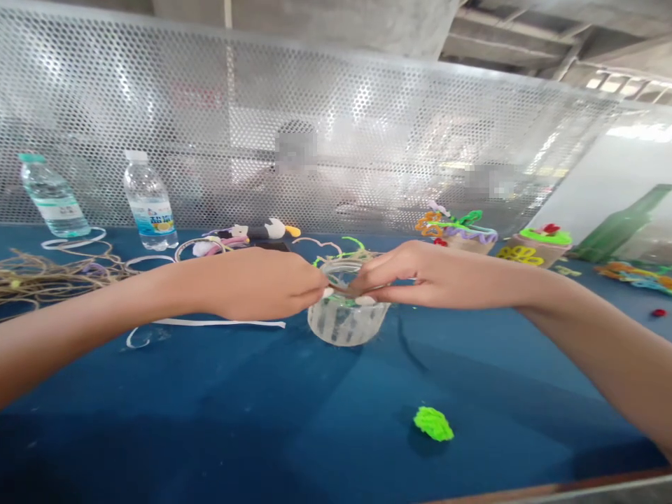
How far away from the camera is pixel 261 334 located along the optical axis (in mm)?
256

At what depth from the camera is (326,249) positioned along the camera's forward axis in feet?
1.821

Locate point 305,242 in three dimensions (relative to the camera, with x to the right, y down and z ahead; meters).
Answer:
(-0.082, -0.031, 0.580)

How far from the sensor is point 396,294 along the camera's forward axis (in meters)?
0.182

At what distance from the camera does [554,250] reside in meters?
0.527

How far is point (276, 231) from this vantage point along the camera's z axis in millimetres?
560

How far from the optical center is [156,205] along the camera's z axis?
1.179 feet

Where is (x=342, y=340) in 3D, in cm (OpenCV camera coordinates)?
(0.5, 12.5, 23.7)

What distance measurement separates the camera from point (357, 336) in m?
0.236

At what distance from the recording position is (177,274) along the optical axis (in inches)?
4.43

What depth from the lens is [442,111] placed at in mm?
6322
